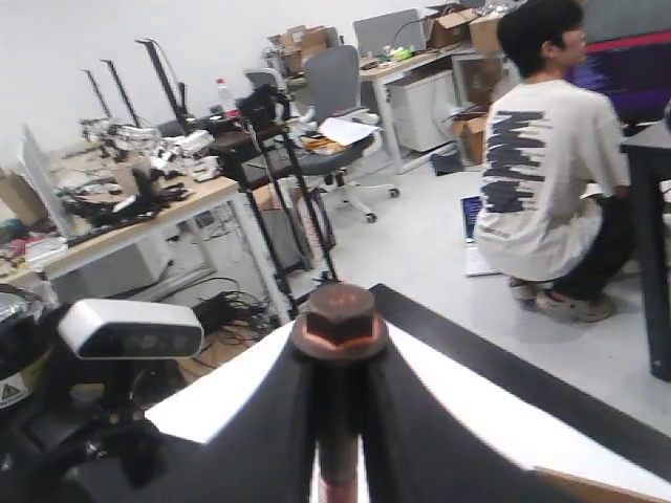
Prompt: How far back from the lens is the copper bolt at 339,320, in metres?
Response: approximately 0.10m

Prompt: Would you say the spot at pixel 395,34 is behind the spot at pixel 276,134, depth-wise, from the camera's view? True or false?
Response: true

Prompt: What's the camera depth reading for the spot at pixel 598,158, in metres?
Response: approximately 1.55m

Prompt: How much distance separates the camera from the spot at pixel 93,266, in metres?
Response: approximately 3.01m

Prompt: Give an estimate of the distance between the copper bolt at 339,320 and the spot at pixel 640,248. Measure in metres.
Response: approximately 1.50m

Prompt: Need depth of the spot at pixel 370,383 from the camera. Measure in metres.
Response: approximately 0.10m

